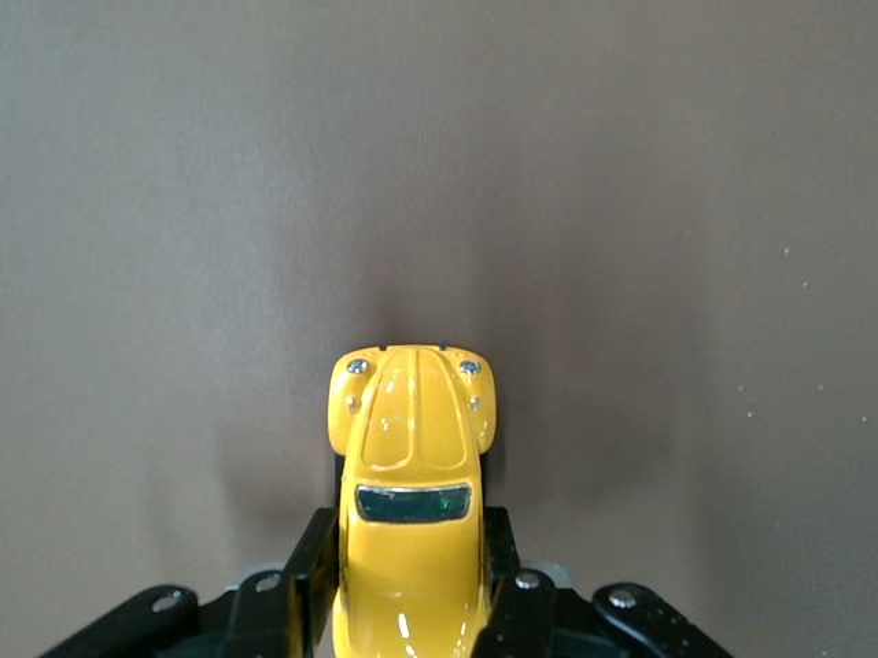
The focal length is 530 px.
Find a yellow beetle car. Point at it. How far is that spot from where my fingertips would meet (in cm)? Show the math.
Where the fingertips would meet: pixel (409, 535), depth ≈ 16.4 cm
Yellow beetle car: pixel (413, 407), depth ≈ 14.1 cm
Ahead = object depth - fingertip depth = 14.1 - 16.4 = -2.3 cm
Right of the fingertips ≈ 0.3 cm
Down from the fingertips ≈ -4.3 cm
Distance = sqrt(ahead^2 + right^2 + down^2) = sqrt((-2.3)^2 + 0.3^2 + (-4.3)^2) = 4.9 cm
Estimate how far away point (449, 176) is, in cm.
16.1
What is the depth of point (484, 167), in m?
0.16
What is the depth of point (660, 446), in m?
0.17
